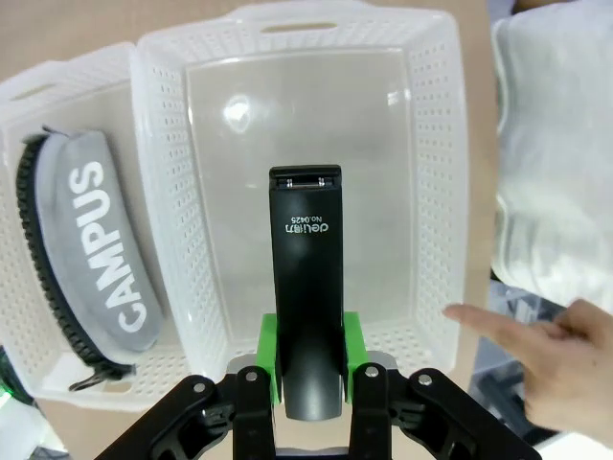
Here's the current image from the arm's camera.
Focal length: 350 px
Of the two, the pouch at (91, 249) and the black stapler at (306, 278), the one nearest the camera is the black stapler.
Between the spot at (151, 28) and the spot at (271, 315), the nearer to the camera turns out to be the spot at (271, 315).
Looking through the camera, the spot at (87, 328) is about 214 mm away.
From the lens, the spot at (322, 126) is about 276 mm away.
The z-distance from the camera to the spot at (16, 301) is 261 mm.
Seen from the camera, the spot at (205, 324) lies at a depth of 265 mm.
